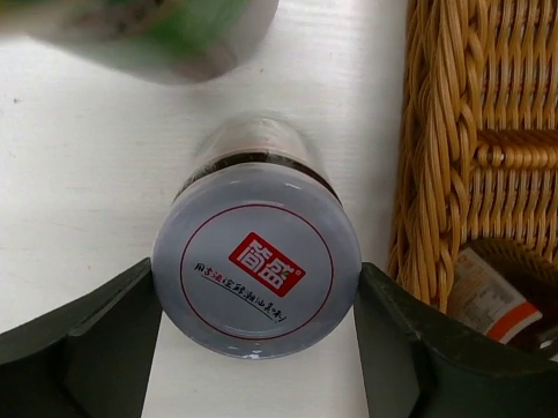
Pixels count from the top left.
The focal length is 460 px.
Hey, which is nearer the camera, point column 460, row 359 or point column 1, row 69? -> point column 460, row 359
Hey, which is nearer the camera, point column 16, row 328 or point column 325, row 60? -> point column 16, row 328
Hey, which is nearer the camera, point column 12, row 121 or point column 129, row 331? -> point column 129, row 331
What is the distance between the camera and point column 142, row 228 in meters? -> 0.225 m
Quick check: how far is point column 12, row 121 from point column 325, row 60 in meters? -> 0.145 m
